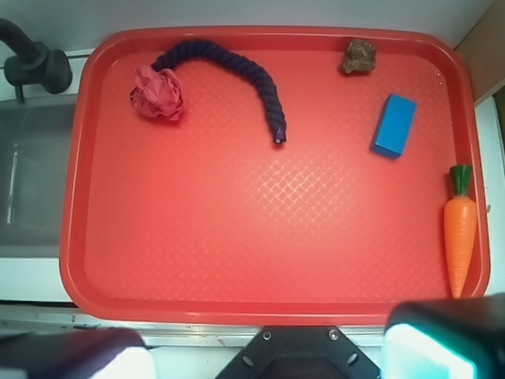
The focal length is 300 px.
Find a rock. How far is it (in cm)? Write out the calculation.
Location: (359, 56)
Edges: (358, 39), (358, 73)
Span in pixels = 73 - 39 = 34 px
Actual span ≈ 3.6 cm
Distance from the camera = focal length * actual span / span in pixels = 300 * 3.6 / 34 = 31.8 cm
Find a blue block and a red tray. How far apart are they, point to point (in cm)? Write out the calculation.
Blue block: pixel (395, 125), depth ≈ 31.0 cm
Red tray: pixel (270, 229), depth ≈ 31.0 cm
Difference in the image plane ≈ 16.9 cm
Depth difference = 31.0 - 31.0 = 0.0 cm
Straight-line distance = sqrt(difference in the image plane^2 + depth difference^2) = sqrt(16.9^2 + 0.0^2) = 16.9 cm
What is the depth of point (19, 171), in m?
0.327
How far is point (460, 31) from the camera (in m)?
0.312
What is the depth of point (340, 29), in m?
0.325
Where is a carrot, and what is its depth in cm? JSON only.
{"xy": [460, 229], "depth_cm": 29.3}
